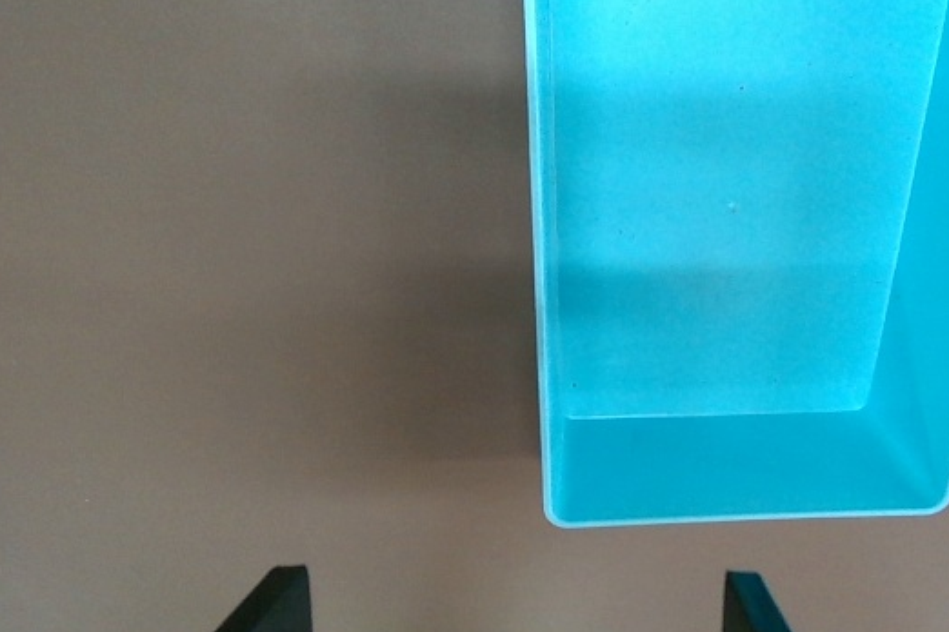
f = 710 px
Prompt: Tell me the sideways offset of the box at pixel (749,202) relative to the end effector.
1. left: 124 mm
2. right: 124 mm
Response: 2

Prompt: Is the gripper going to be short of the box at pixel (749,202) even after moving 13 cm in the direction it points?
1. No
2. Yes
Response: 2

